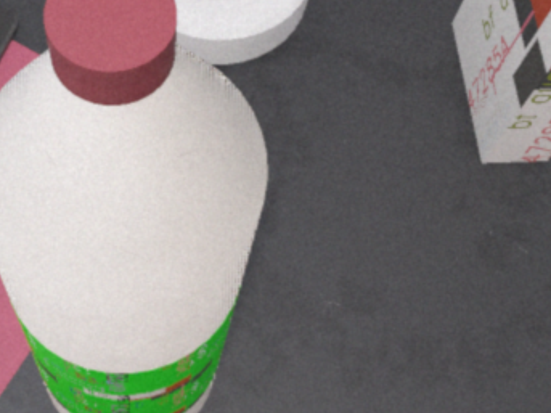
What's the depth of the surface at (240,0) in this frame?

I'd estimate 0.548 m.

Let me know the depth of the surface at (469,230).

It's about 0.549 m away.

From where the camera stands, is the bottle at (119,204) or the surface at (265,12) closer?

The bottle at (119,204) is closer.

